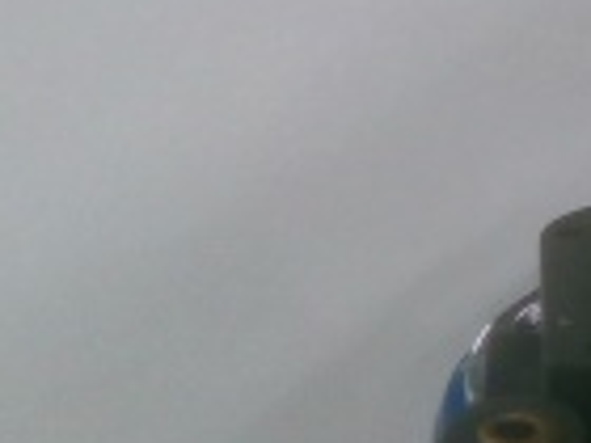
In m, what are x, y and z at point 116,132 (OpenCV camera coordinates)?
(-0.033, -0.017, 0.192)

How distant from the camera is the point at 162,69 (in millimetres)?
203

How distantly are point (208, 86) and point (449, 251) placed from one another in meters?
0.067

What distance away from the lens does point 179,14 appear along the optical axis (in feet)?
0.706

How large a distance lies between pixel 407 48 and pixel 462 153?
0.034 m

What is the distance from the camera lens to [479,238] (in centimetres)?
15.9

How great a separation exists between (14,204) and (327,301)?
0.208ft

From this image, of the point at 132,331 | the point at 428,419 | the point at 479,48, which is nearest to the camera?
the point at 428,419

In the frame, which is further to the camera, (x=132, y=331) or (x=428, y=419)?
(x=132, y=331)

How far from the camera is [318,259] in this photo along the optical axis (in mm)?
162

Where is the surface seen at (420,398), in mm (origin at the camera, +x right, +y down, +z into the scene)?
(19, 27, 140)

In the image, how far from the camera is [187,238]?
0.560 feet

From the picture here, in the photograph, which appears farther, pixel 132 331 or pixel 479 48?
pixel 479 48

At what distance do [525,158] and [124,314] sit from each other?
7.6 cm

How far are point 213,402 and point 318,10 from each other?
0.099 metres

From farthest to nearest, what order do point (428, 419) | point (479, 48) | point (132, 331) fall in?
point (479, 48) → point (132, 331) → point (428, 419)

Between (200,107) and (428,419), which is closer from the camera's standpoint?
(428,419)

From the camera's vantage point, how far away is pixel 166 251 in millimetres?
170

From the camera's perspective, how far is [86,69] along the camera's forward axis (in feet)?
0.679

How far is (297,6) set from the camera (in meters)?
0.211

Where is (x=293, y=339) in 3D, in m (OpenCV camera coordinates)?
(0.000, 0.019, 0.152)

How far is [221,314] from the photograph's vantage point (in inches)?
6.23

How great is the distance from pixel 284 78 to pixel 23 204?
0.180 ft
